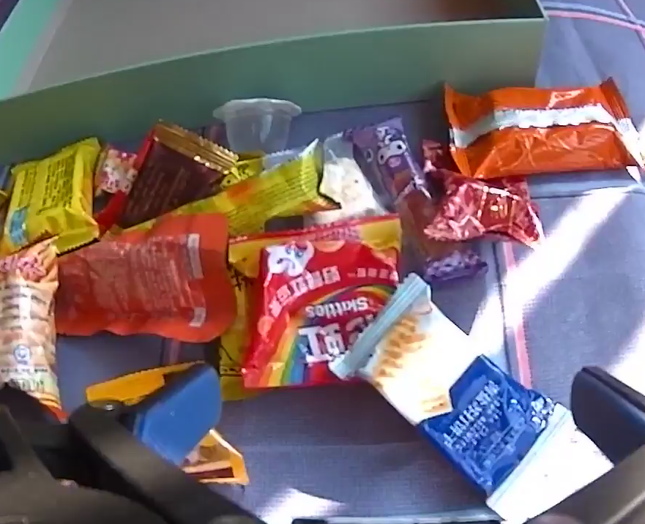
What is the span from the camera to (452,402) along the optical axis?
0.669 feet

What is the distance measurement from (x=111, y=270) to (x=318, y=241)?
0.101 metres

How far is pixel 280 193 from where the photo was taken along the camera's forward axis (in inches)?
9.44

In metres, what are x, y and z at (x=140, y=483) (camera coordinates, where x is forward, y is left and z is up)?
(0.068, 0.026, -0.030)

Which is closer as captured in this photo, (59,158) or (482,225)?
(482,225)

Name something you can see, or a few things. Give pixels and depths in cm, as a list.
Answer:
- empty mint-green cardboard box (256, 68): 28.9 cm

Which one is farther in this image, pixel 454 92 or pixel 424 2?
pixel 424 2

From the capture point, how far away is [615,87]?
0.285 metres

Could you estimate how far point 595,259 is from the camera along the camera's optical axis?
0.247m

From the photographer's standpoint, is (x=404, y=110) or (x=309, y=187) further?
(x=404, y=110)

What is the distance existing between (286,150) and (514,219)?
0.139m

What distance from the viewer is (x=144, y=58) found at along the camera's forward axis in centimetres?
37.0

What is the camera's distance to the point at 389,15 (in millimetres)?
356

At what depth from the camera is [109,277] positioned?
9.88 inches

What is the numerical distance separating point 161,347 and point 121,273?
4.1 centimetres

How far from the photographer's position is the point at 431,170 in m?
0.271

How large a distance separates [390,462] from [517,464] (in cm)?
5.2

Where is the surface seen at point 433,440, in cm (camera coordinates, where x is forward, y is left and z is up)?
(20.1, -4.1, -7.0)
